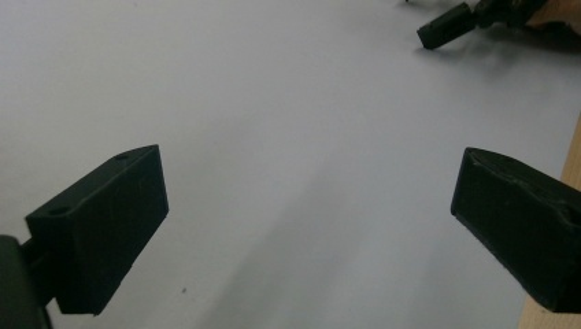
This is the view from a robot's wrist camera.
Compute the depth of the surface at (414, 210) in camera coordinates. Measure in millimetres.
176 millimetres.
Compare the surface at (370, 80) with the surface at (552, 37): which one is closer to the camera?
The surface at (370, 80).
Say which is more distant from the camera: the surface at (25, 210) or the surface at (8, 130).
The surface at (8, 130).
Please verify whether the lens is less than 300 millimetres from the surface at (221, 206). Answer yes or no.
Yes.
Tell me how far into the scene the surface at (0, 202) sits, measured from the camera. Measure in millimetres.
165 millimetres.
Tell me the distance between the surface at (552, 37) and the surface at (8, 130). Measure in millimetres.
467 millimetres.
